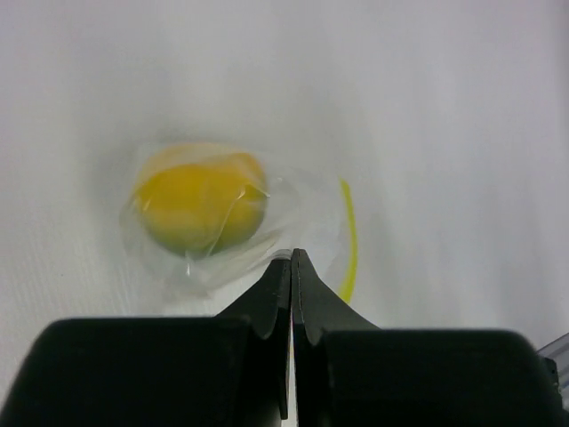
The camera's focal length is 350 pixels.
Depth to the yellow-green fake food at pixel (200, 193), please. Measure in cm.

Roughly 24.5 cm from the viewpoint.

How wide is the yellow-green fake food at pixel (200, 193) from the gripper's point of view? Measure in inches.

I'd put it at 3.7 in.

